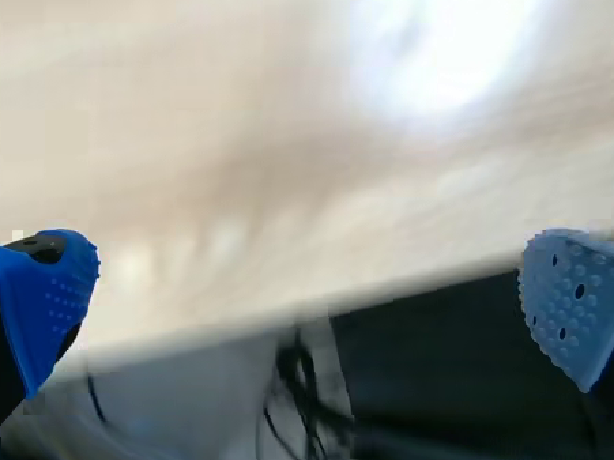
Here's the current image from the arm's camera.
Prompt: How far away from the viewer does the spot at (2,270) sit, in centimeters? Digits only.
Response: 8.0

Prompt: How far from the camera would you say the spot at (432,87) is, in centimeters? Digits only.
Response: 18.8

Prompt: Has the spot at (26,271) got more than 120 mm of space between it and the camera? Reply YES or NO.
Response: NO.

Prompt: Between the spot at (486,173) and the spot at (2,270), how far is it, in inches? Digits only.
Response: 6.0

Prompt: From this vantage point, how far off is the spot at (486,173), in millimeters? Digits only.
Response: 184

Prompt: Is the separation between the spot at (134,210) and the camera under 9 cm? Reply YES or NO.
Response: NO.

